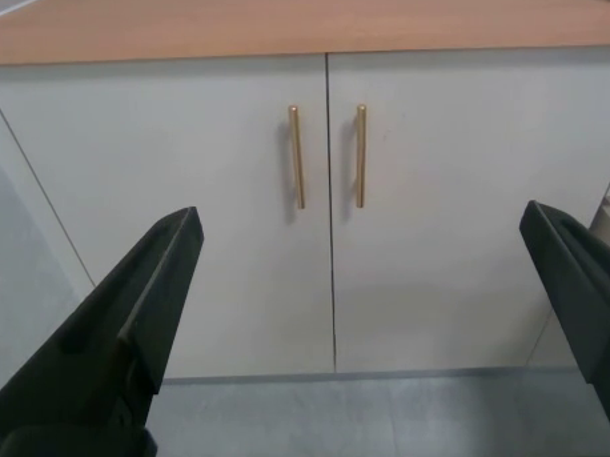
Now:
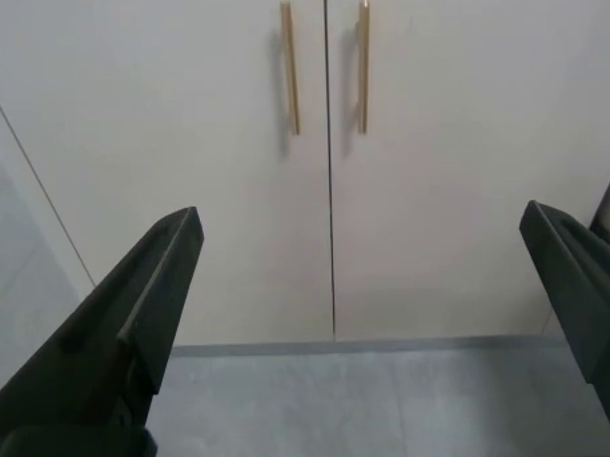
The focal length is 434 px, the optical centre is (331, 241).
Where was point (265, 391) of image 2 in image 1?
[270, 416]
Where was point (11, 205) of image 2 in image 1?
[43, 264]
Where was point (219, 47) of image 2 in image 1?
[233, 135]
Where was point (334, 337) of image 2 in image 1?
[335, 367]
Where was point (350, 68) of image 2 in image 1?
[349, 151]
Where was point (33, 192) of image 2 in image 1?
[63, 250]
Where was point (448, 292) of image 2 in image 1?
[439, 330]
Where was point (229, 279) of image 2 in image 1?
[239, 321]
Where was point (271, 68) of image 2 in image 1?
[278, 152]
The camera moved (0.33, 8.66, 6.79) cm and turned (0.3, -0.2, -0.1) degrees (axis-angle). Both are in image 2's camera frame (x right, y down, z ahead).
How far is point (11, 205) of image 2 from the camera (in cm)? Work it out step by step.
Match in image 1: (43, 264)
Lens distortion: too large to triangulate
Depth by eye: about 58.7 cm
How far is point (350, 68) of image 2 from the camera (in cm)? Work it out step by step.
Match in image 1: (349, 151)
Lens distortion: small
Without the rotation = (349, 151) rotated by (-0.3, 0.2, 0.1) degrees = (351, 153)
Disparity in y = 153 - 68 = 85 px
Pixels from centre = 153 - 241 = -88 px
Depth = (focal length * move down - pixels from centre * move ahead) / disparity = (434 * 8.66 - (-88) * 6.79) / 85 = (3758.44 - (-597.52)) / 85 = 4355.96 / 85 = 51.2 cm
